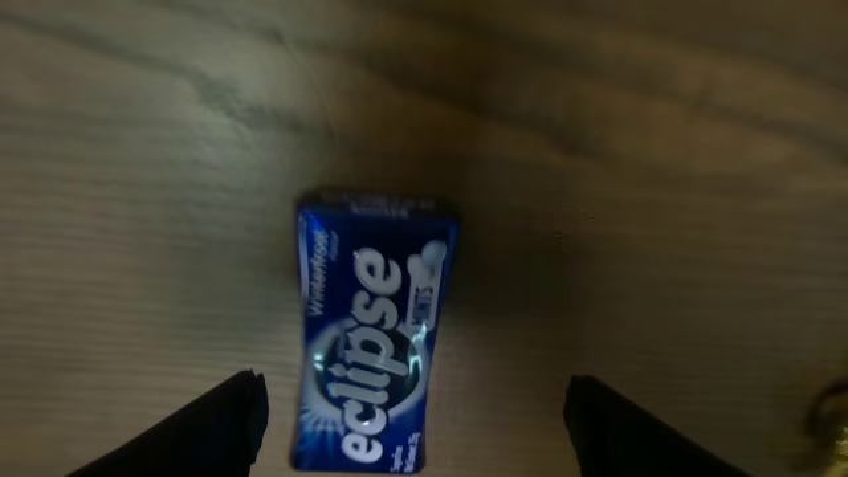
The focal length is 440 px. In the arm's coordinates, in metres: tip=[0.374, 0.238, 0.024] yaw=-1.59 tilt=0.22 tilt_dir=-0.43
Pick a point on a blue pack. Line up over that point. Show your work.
Blue pack: pixel (375, 330)
Where the gripper would land: (419, 350)
Gap right in the image ≈ -0.011 m
Gap up in the image ≈ 0.006 m
Image right, in the arm's axes = (cos(yaw), sin(yaw)) = (cos(-1.59), sin(-1.59)) = (-0.019, -1.000)
Image up, in the arm's axes = (-sin(yaw), cos(yaw)) = (1.000, -0.019)
Move = gap right × image right + gap up × image up = -0.011 × (-0.019, -1.000) + 0.006 × (1.000, -0.019) = (0.006, 0.011) m
Goal = tip + move = (0.374, 0.238) + (0.006, 0.011) = (0.380, 0.249) m
Length of the move = √(0.006² + 0.011²) = 0.013 m
Lined up already (within 0.02 m)? 0.013 < 0.02, so yes
